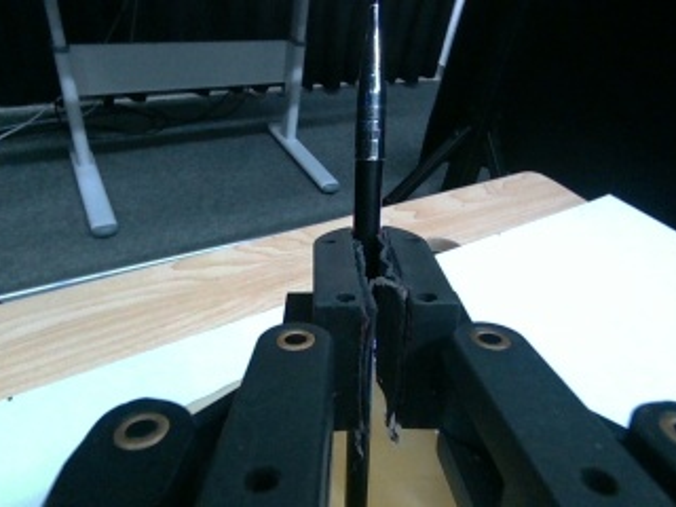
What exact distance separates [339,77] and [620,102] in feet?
5.073

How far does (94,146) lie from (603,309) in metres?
1.713

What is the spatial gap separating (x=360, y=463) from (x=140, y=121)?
196.9 centimetres

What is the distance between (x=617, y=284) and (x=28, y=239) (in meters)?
1.362

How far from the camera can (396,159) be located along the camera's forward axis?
1.856m

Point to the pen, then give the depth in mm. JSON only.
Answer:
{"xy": [368, 136], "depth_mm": 102}

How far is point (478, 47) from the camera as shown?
1.314 metres

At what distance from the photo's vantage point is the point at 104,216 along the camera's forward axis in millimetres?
1276

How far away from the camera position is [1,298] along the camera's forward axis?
106.0cm

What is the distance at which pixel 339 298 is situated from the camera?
3.21 inches

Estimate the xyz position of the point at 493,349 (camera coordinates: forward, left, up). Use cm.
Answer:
(7.1, -2.4, -1.5)

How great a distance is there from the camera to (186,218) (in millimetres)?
1389

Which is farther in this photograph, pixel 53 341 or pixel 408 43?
pixel 408 43

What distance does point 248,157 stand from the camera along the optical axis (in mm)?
1719

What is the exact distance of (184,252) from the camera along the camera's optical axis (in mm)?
1269

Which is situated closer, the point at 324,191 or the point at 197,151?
the point at 324,191

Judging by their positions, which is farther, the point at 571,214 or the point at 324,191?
the point at 324,191

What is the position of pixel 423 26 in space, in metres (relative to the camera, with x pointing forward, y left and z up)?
(2.387, -0.441, 1.179)
